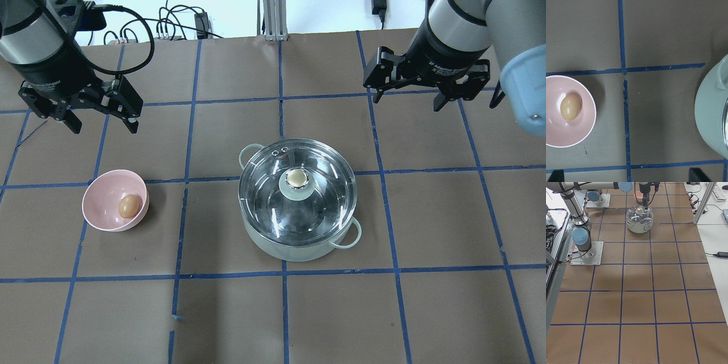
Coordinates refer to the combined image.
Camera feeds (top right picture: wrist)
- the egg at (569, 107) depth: 43.7 cm
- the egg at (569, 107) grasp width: 4.5 cm
